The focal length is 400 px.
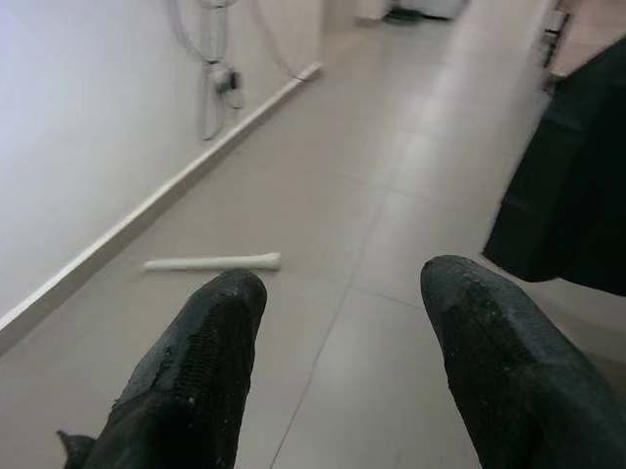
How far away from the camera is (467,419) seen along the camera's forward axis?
0.246 ft

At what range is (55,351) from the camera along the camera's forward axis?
92.1 centimetres

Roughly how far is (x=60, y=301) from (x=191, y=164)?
0.617 meters

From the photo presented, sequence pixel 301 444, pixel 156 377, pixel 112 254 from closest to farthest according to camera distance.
pixel 156 377 → pixel 301 444 → pixel 112 254

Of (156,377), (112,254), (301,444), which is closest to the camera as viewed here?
(156,377)

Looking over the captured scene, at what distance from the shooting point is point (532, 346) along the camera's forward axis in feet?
0.204

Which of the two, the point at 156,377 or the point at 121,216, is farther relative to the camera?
the point at 121,216

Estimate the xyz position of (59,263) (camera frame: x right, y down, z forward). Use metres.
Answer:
(-0.649, 0.075, 1.027)

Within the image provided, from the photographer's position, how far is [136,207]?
1229 millimetres

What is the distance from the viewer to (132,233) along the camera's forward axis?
121.4 cm

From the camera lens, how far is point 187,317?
76 millimetres

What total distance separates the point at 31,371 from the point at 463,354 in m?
1.075

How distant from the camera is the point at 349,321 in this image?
1.042 meters

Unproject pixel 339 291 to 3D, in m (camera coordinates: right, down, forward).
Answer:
(0.074, 0.159, 1.115)

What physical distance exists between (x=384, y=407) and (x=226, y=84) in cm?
120.3

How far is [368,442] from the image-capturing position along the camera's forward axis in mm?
850

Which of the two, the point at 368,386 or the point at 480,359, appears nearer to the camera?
the point at 480,359

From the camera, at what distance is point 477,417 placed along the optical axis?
7.0cm

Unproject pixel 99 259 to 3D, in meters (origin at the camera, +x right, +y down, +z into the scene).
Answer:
(-0.592, 0.070, 1.111)

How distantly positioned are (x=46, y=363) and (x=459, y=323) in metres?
1.068

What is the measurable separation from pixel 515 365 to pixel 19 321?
114.9 centimetres

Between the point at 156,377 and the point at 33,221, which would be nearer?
the point at 156,377
